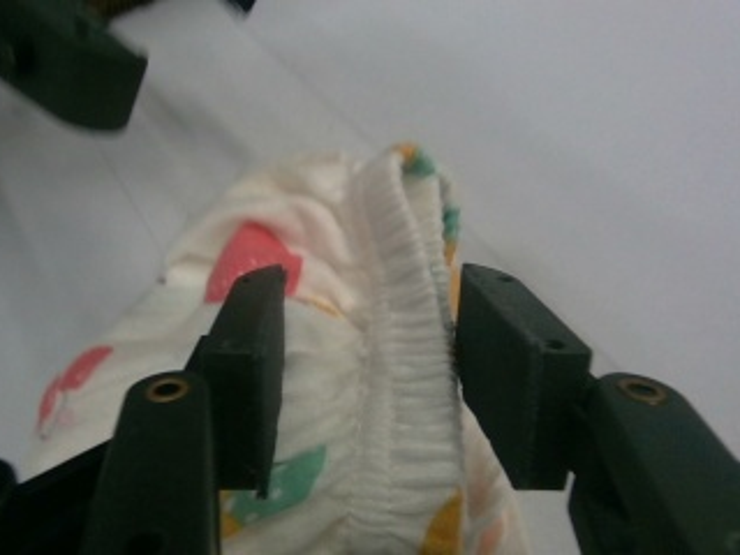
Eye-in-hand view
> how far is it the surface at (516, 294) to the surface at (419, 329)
2.0 cm
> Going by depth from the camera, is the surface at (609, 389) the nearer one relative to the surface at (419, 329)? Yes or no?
yes
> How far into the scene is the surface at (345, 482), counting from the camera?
8.4 cm
